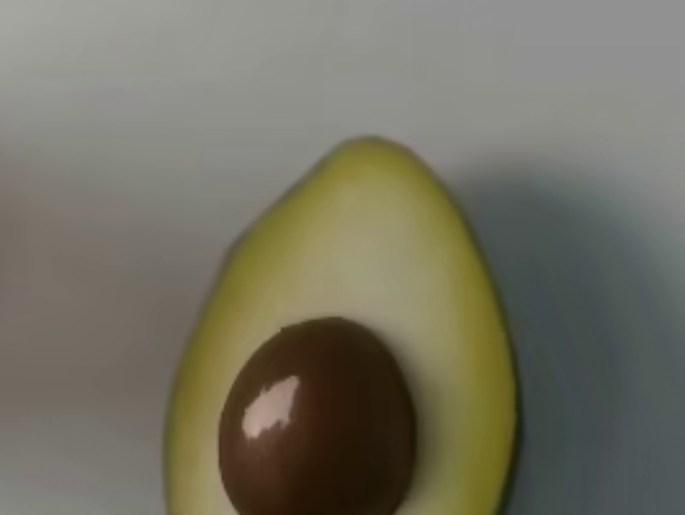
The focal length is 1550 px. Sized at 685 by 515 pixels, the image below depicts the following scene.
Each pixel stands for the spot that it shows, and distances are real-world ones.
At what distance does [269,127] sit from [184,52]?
23 mm

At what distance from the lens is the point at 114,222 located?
32.1 cm

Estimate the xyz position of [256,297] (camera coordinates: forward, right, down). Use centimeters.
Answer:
(28.8, -1.6, 0.7)

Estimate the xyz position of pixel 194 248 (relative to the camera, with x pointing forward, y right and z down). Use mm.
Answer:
(318, -30, -2)

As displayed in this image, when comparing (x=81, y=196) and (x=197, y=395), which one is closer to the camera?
(x=197, y=395)

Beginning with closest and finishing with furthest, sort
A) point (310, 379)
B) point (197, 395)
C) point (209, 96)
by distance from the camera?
point (310, 379) < point (197, 395) < point (209, 96)

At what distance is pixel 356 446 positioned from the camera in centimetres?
26.5

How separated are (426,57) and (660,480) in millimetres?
95

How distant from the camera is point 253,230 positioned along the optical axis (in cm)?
29.5

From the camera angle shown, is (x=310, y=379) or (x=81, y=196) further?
(x=81, y=196)

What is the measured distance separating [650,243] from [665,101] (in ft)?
0.091

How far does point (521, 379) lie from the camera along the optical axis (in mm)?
304

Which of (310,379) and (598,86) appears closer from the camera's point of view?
(310,379)

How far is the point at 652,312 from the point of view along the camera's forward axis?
29.8 cm

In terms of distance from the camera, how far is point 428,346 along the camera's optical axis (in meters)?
0.274

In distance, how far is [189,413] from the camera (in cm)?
28.9

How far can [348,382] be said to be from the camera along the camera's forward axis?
0.267 metres

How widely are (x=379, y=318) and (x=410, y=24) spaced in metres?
0.064

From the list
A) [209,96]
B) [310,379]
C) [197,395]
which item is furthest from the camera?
[209,96]

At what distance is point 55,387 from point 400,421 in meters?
0.088

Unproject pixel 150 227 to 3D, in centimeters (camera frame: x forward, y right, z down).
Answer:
(32.0, -3.8, -0.6)

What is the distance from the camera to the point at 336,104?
31.0 cm
